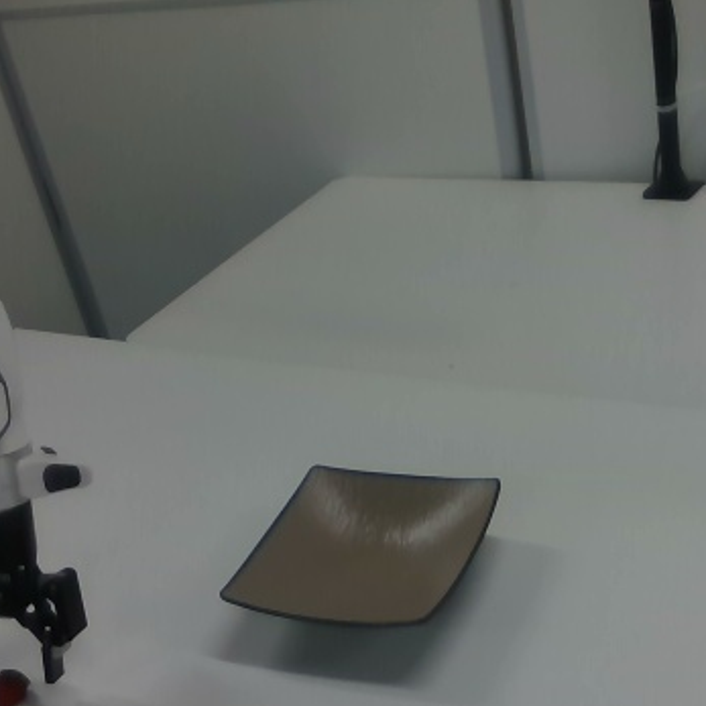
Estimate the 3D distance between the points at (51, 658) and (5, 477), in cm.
17.5
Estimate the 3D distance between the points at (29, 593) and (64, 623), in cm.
4.0
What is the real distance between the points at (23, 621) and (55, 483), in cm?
12.5
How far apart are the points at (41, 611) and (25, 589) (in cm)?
3.0
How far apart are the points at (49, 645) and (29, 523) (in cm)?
10.9
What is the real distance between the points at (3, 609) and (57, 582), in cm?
6.4
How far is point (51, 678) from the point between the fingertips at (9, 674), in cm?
5.1
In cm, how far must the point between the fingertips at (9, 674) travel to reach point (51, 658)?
5.6
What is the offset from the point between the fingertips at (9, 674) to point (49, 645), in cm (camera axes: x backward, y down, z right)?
3.6, -3.1, 4.7
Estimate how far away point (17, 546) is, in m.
1.050
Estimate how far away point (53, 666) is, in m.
1.089
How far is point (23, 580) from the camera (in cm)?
106.3
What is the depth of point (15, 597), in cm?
107.0
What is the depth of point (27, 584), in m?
1.064
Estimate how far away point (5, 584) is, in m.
1.068
